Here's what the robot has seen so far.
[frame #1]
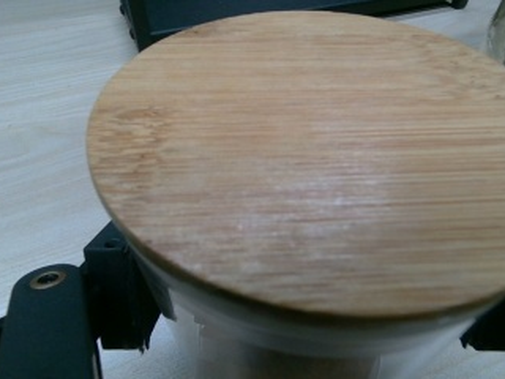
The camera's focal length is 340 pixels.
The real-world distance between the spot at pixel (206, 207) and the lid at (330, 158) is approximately 2 cm.
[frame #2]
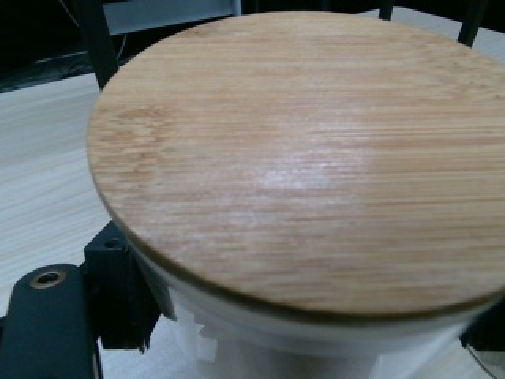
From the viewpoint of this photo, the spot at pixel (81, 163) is 30 cm away.
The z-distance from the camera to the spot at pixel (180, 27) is 216 cm.
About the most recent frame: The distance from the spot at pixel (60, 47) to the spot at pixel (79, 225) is 219 cm.
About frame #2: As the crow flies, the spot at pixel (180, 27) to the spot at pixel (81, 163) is 213 cm.
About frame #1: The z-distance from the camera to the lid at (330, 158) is 5 cm.
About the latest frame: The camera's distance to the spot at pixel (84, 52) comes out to 207 cm.
